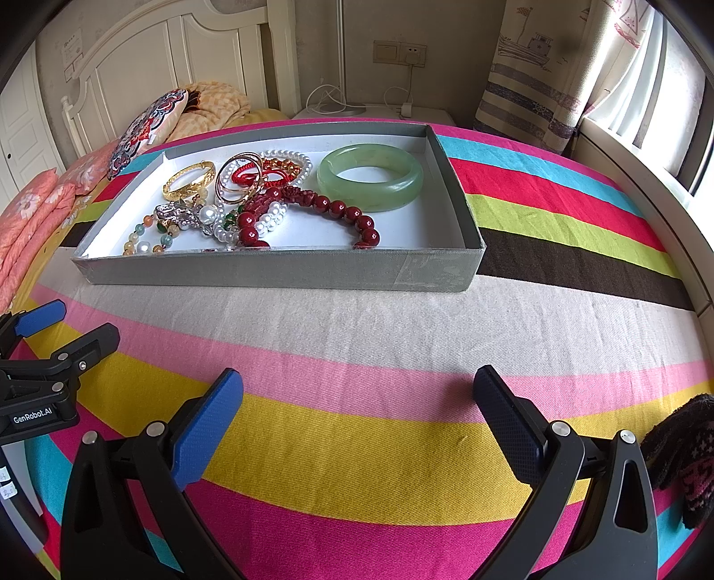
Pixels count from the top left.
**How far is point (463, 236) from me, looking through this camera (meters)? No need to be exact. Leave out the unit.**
0.14

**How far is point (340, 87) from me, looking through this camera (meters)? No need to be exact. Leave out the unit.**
0.68

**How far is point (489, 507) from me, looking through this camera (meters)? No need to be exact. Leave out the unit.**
0.08

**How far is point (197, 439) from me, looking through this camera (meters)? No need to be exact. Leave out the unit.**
0.07

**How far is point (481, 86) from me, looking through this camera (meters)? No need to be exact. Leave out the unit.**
0.62

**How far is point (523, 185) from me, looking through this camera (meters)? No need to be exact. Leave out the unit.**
0.21

